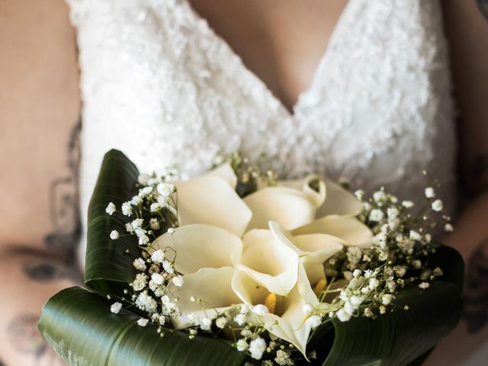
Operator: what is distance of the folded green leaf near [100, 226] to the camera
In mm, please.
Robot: 497 mm
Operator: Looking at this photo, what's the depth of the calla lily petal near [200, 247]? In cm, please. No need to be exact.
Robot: 51 cm
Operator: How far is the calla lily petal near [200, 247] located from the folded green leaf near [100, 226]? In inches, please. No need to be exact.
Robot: 3 in
